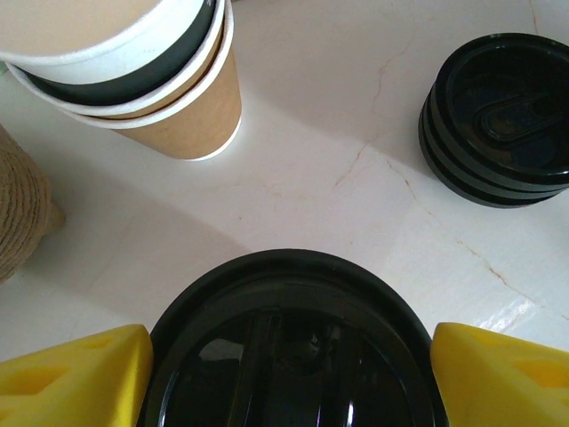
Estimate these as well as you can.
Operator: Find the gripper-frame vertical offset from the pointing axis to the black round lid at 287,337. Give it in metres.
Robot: On the wrist cam picture, the black round lid at 287,337 is away from where the fingers aim, vertically, by 0.008 m up.
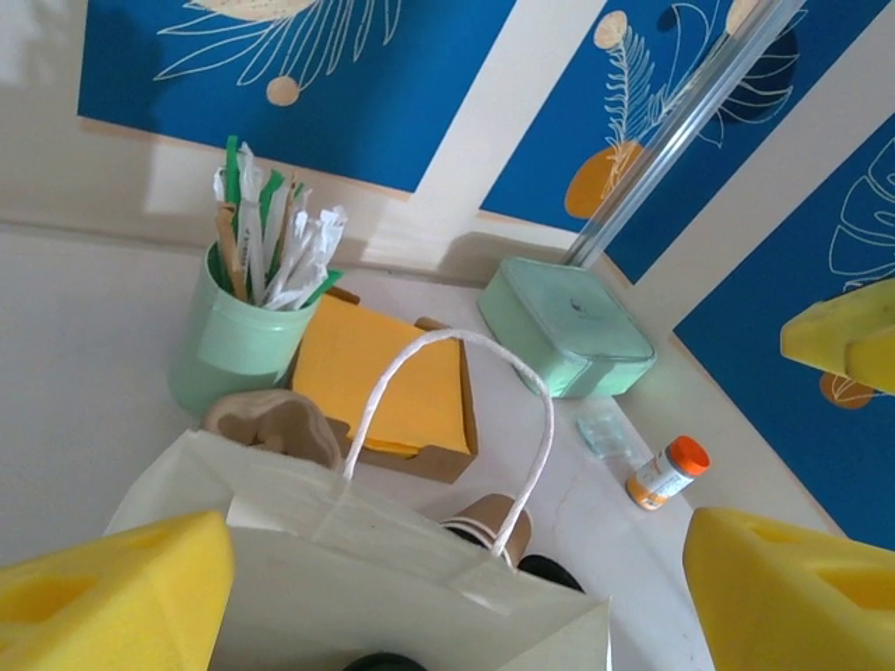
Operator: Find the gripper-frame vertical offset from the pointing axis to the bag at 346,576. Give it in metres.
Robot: On the wrist cam picture, the bag at 346,576 is away from where the fingers aim, vertically, by 0.156 m down.
